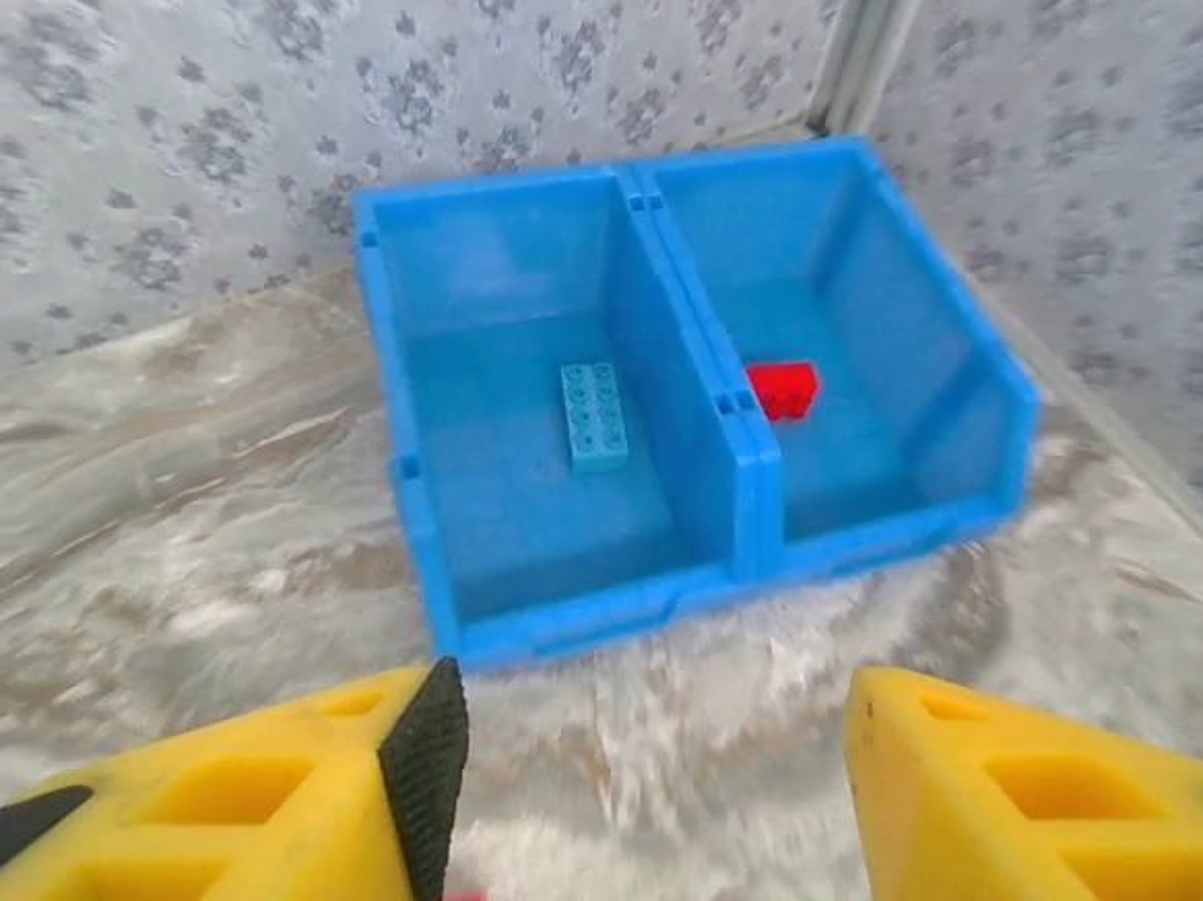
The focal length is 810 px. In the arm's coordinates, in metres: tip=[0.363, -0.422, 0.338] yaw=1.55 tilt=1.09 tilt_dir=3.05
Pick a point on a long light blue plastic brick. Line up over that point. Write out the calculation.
Long light blue plastic brick: pixel (593, 407)
Where the gripper would land: below the image
Offset right in the image ≈ 0.007 m
Offset up in the image ≈ 0.254 m
Image right, in the arm's axes = (cos(yaw), sin(yaw)) = (cos(1.55), sin(1.55)) = (0.021, 1.000)
Image up, in the arm's axes = (-sin(yaw), cos(yaw)) = (-1.000, 0.021)
Move = offset right × image right + offset up × image up = 0.007 × (0.021, 1.000) + 0.254 × (-1.000, 0.021) = (-0.254, 0.012) m
New position = tip + move = (0.363, -0.422) + (-0.254, 0.012) = (0.109, -0.410) m
Distance to move = √((-0.254)² + 0.012²) = 0.254 m
Lined up before the move (within 0.02 m)? 0.254 ≥ 0.02, so no
